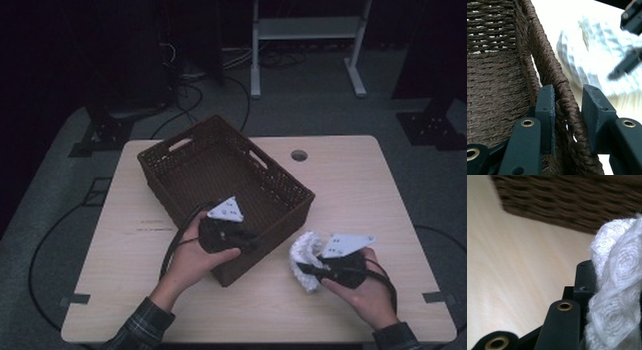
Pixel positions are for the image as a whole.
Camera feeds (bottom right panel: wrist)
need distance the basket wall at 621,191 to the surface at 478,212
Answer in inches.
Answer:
6.7 inches
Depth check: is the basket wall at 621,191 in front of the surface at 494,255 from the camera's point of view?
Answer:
yes
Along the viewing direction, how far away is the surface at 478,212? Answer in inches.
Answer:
9.6 inches
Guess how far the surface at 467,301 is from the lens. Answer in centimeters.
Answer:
18.0 centimeters
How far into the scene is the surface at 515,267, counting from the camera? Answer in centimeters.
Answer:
19.4 centimeters
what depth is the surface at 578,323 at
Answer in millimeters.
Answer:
63 millimeters
